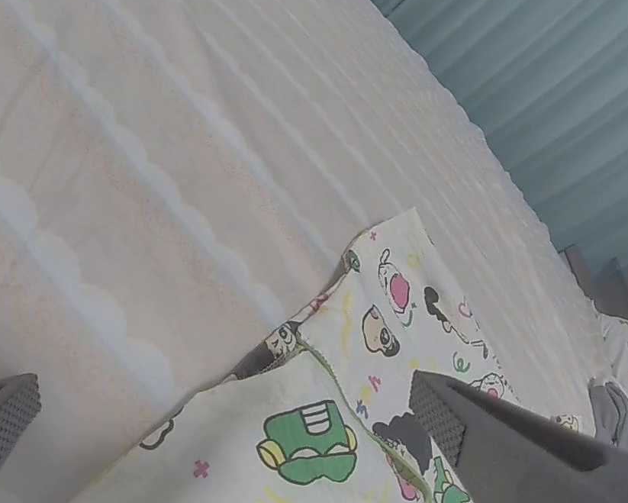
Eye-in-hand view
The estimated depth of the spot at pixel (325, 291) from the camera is 25.7 centimeters.
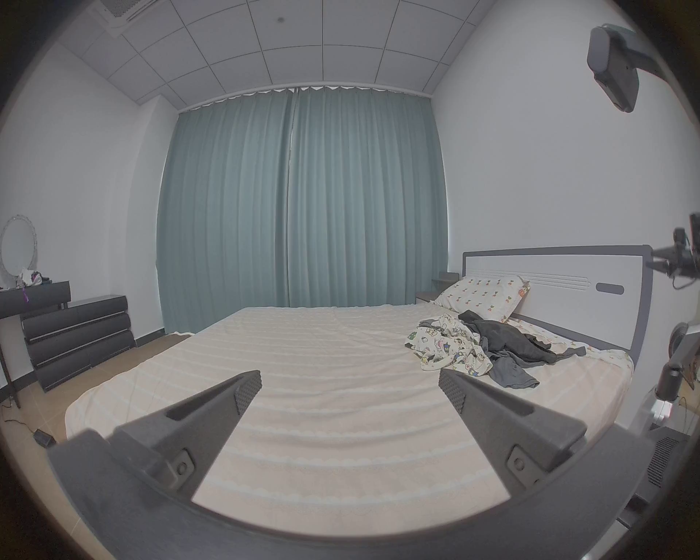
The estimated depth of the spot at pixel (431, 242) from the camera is 189.5 centimeters.
